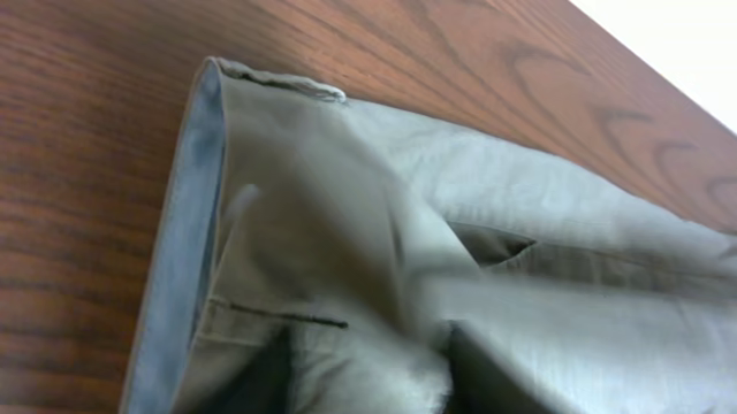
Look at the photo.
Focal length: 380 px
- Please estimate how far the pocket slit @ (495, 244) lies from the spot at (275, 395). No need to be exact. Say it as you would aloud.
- eight inches
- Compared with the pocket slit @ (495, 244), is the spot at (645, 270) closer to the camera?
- no
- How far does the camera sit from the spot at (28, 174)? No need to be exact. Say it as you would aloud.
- five inches
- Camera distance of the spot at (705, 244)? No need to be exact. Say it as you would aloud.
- fourteen inches
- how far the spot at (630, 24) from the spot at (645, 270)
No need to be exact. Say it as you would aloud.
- nine inches
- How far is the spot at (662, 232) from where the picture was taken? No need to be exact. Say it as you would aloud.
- thirteen inches
